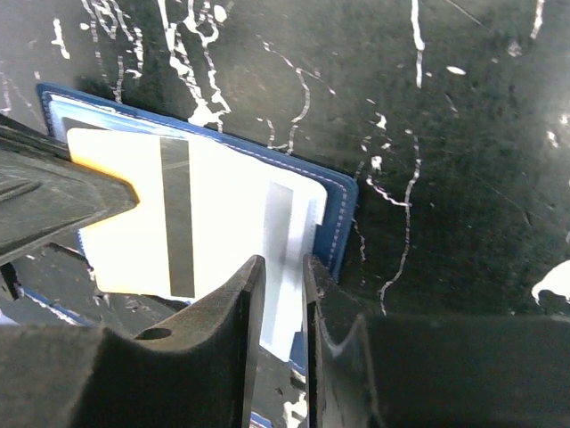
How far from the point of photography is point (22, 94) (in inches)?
8.28

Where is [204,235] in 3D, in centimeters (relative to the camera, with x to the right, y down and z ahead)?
(-3.6, 1.0, 17.4)

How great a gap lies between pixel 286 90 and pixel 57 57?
12.2 cm

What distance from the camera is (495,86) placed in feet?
0.330

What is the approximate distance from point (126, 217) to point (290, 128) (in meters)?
0.087

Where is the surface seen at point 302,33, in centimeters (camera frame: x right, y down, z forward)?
(0.6, -5.6, 12.1)

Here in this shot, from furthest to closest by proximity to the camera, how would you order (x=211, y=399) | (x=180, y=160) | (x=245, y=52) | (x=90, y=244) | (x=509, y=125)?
(x=90, y=244) → (x=180, y=160) → (x=245, y=52) → (x=509, y=125) → (x=211, y=399)

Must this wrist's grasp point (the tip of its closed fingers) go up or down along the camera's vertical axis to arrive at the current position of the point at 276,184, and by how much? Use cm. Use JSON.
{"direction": "up", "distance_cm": 3.1}

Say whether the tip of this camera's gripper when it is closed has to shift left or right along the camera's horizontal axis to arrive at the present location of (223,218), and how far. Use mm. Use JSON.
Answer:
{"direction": "left", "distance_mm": 25}

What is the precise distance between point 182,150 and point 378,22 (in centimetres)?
9.0

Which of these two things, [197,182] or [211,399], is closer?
[211,399]

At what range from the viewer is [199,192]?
0.543ft

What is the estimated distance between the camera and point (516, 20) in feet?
0.303

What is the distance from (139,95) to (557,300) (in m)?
0.175

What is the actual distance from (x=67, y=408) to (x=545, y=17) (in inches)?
4.62

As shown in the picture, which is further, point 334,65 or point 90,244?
point 90,244

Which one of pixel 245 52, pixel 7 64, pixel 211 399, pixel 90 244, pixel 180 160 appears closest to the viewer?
pixel 211 399

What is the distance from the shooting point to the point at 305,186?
144 millimetres

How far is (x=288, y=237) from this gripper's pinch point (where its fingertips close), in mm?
12

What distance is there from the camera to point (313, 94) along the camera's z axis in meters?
0.128

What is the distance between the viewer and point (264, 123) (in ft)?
0.466

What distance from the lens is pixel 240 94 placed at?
0.142 m

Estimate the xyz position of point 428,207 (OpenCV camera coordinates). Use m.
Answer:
(0.047, -0.002, 0.125)

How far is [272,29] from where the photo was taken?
125 millimetres

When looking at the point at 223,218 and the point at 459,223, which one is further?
the point at 223,218

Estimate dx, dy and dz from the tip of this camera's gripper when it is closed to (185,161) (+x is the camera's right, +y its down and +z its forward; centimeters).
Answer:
(-4.0, -4.1, 1.2)

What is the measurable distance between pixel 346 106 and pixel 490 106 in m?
0.042
